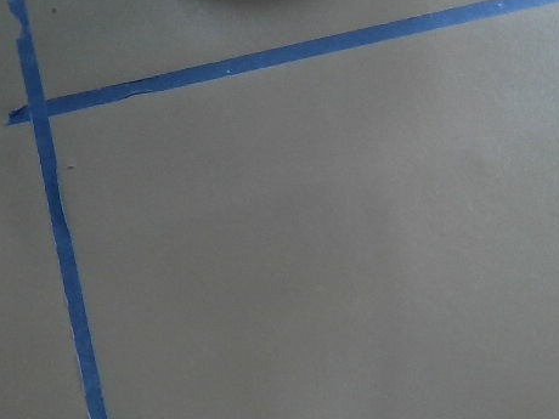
- Need depth of pixel 215,154 from the camera.
- 32.9 cm.
- Need depth of pixel 147,239 from the camera.
- 32.4 cm.
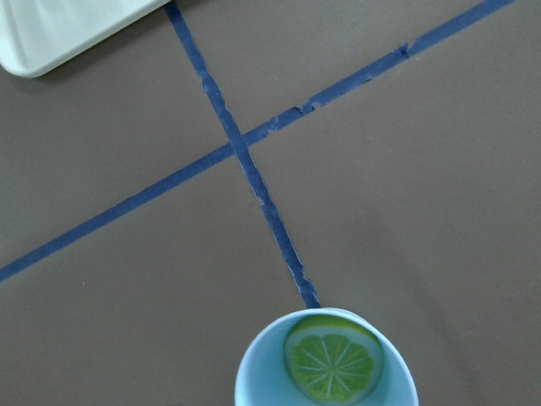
- Need depth of pixel 150,115 from the camera.
- 29.7 cm.
- Need depth of pixel 314,197 from the camera.
- 26.0 cm.
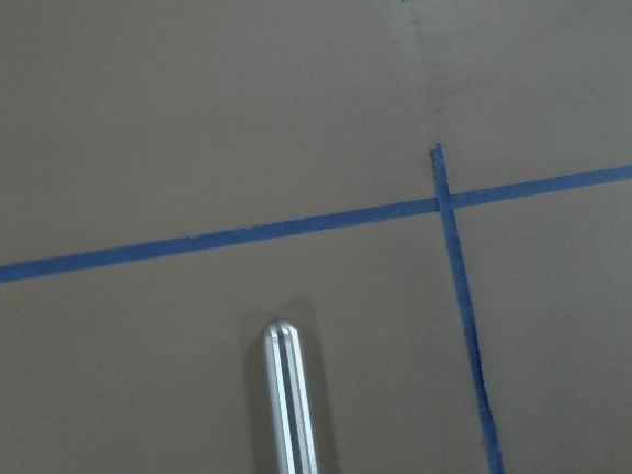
- Need depth of pixel 278,178 from the camera.
- 32.4 cm.
- Need depth of pixel 104,278 from the camera.
- 29.6 cm.
